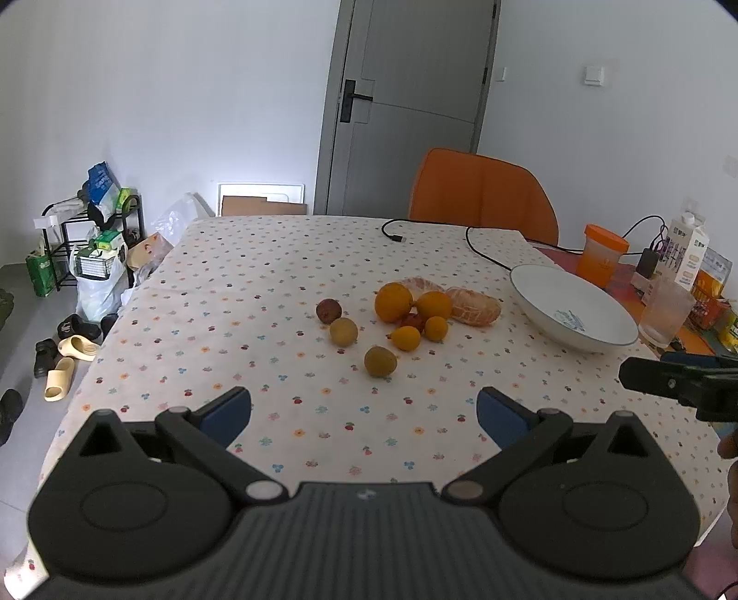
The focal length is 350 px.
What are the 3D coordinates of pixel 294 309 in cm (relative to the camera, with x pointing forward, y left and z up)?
(36.2, 7.7, -0.1)

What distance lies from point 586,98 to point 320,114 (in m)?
1.25

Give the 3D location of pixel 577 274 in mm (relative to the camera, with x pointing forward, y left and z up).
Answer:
(615, -436, 72)

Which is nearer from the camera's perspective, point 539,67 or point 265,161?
point 539,67

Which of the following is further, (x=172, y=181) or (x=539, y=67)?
(x=172, y=181)

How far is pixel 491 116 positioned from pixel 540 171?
1.786 feet

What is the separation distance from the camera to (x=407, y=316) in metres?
0.35

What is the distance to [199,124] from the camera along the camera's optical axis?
4.628ft

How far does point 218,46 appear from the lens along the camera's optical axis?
3.960 ft

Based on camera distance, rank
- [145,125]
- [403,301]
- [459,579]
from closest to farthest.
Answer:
[459,579], [403,301], [145,125]

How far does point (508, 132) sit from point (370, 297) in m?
1.54

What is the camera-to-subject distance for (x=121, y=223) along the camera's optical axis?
139.7 cm

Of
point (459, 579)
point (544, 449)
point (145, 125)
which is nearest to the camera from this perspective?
point (459, 579)

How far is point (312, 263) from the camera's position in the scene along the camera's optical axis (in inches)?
18.10

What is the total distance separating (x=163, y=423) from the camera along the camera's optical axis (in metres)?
0.08

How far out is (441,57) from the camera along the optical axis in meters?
1.45

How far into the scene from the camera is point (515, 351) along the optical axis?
0.35m

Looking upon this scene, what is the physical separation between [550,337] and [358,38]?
1.70 metres

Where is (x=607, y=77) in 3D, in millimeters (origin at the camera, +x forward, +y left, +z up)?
(793, -872, 837)

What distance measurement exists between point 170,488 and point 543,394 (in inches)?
12.74

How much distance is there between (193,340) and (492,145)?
5.935 feet

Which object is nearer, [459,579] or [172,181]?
[459,579]

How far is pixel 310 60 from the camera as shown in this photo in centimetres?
136.5
